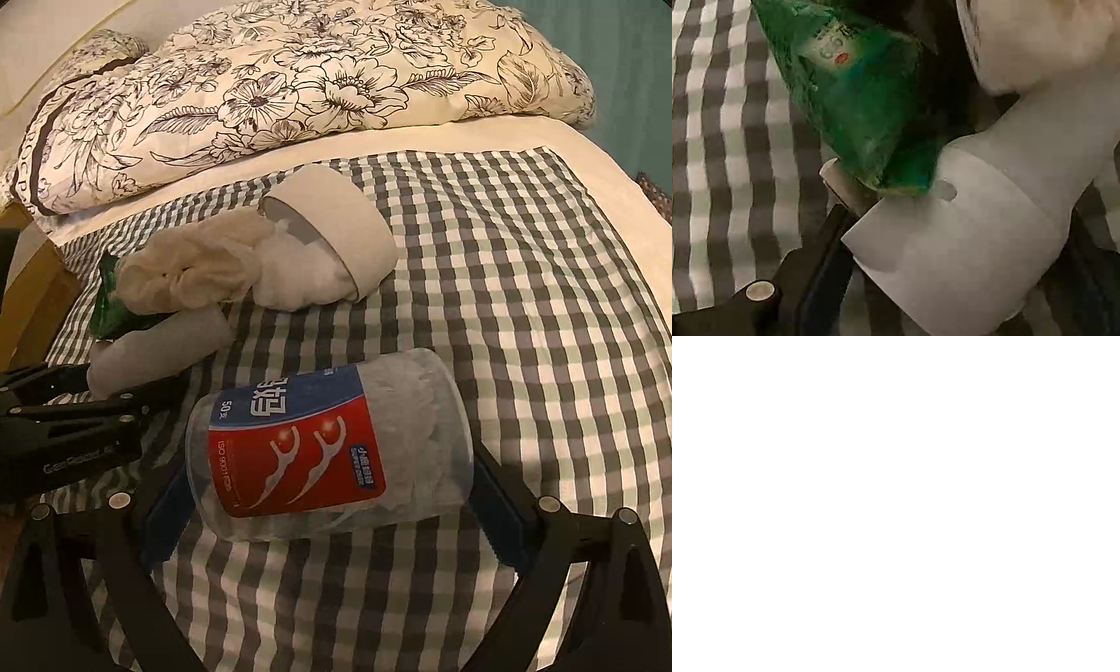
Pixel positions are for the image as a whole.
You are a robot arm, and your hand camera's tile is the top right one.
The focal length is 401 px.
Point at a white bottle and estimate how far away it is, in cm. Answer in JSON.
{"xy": [1021, 187], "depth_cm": 8.7}
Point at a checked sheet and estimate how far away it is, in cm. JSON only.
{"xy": [677, 58], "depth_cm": 14.4}
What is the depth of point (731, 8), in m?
0.156
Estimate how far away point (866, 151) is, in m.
0.083
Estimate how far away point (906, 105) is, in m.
0.087
